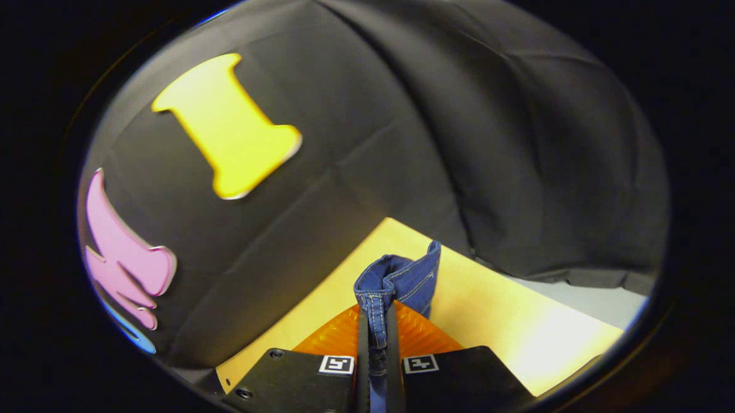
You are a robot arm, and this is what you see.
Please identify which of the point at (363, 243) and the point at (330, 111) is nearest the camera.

the point at (330, 111)

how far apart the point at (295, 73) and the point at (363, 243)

45.5 cm

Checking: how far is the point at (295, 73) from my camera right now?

28.4 cm

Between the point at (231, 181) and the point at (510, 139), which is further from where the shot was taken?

the point at (510, 139)

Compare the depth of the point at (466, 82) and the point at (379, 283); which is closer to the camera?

the point at (379, 283)

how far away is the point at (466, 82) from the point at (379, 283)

47.6 cm

